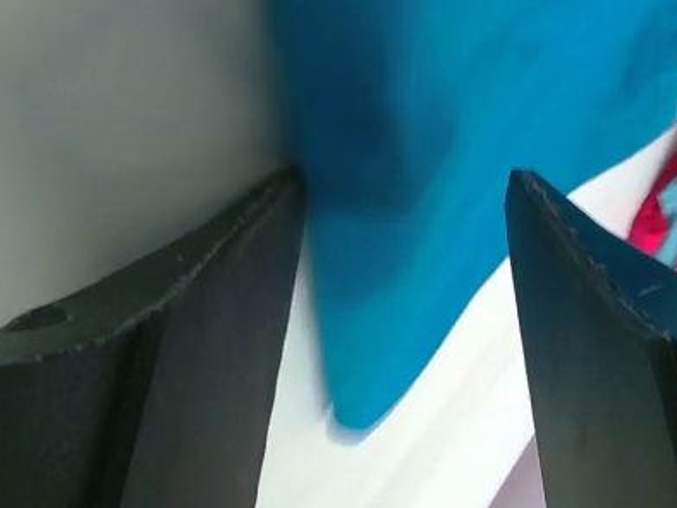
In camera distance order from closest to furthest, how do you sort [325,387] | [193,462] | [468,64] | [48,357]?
[48,357], [193,462], [468,64], [325,387]

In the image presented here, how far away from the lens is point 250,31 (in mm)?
122

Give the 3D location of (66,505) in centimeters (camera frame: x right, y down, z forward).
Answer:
(-2.5, 2.3, 6.6)

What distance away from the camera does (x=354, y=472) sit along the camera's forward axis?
26.2cm

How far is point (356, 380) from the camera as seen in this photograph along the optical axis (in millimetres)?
217

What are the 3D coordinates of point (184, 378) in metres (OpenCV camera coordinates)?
(-0.020, 0.016, 0.090)

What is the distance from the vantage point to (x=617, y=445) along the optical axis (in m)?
0.081

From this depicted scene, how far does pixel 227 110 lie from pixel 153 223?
0.98 inches

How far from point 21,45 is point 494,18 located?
116 millimetres

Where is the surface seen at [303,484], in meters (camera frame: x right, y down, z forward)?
(-0.011, 0.076, 0.230)

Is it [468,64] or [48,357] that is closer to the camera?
[48,357]

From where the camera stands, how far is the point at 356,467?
261mm

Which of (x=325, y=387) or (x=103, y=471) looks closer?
(x=103, y=471)

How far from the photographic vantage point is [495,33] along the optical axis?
0.171 meters

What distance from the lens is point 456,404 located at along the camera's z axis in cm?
32.7

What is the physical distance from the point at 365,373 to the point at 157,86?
0.424 feet

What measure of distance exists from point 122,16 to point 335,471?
18.5 cm

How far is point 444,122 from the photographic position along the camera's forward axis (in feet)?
0.560

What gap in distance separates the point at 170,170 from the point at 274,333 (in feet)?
0.125

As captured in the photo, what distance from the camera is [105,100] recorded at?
0.106 meters

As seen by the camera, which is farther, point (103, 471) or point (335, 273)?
point (335, 273)

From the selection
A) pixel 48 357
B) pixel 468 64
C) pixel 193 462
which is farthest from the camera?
pixel 468 64
